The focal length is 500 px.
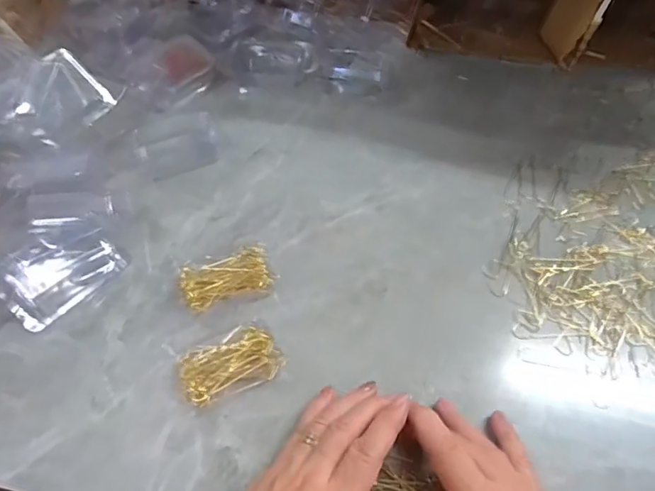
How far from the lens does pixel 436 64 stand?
60.9 centimetres

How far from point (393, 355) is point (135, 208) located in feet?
0.882

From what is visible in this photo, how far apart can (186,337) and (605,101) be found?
20.61 inches

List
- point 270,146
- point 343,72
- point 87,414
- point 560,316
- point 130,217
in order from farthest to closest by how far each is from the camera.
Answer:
point 343,72
point 270,146
point 130,217
point 560,316
point 87,414

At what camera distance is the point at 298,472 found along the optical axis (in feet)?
0.965

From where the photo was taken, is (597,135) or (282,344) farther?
(597,135)

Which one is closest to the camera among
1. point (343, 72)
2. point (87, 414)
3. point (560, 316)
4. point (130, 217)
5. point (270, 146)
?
point (87, 414)

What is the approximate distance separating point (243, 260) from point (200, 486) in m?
0.174

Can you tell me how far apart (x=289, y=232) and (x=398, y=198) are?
0.108 m

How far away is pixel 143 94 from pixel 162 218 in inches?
6.48

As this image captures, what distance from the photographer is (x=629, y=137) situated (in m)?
0.540

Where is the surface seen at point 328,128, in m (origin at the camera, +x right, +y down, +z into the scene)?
(0.002, -0.125, 0.535)

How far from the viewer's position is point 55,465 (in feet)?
1.100

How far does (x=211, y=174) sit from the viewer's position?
49.2 cm

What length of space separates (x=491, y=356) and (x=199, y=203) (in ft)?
0.947

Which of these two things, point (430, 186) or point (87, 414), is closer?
point (87, 414)

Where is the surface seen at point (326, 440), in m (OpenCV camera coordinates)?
(0.000, 0.117, 0.302)

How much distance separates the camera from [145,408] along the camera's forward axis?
0.359 m

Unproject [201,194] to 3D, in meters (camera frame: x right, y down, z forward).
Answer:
(-0.119, -0.049, 0.478)

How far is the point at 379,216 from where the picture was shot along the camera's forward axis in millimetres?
457

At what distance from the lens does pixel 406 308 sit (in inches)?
15.89

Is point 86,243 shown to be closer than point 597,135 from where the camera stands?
Yes

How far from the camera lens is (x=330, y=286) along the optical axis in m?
0.418
